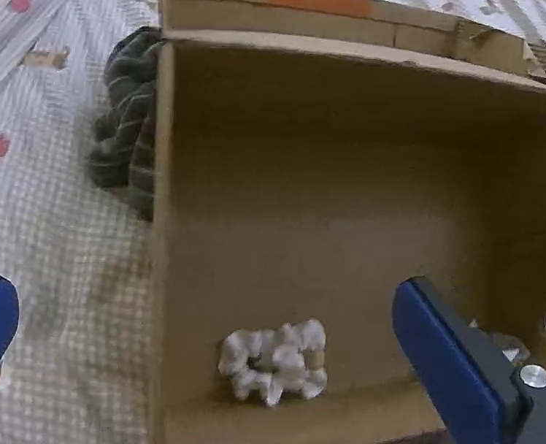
viewer distance to the spot at pixel (212, 415) - 8.9 inches.
shallower of the spot at pixel (52, 234) and the spot at pixel (511, 252) - The spot at pixel (52, 234).
range to the spot at pixel (208, 407) - 9.6 inches.
the spot at pixel (360, 301) distance from viewpoint - 11.7 inches.
more distant: the spot at pixel (233, 372) or the spot at pixel (474, 50) - The spot at pixel (474, 50).
measured distance the spot at pixel (52, 234) to the spot at pixel (474, 50) - 15.7 inches.
